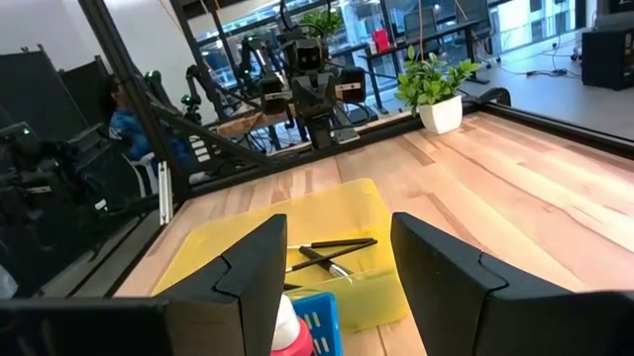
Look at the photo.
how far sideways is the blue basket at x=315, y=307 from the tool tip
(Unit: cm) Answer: left by 1.1 cm
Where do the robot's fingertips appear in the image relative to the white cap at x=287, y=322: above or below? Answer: above
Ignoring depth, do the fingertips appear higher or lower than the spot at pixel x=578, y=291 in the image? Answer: higher
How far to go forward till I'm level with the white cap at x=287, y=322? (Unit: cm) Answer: 5.5 cm
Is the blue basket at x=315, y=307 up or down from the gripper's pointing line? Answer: down
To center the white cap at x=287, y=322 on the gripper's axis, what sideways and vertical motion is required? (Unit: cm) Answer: left by 2.7 cm, then down by 9.7 cm
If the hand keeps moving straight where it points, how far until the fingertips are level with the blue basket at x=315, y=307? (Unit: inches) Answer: 4.3 in
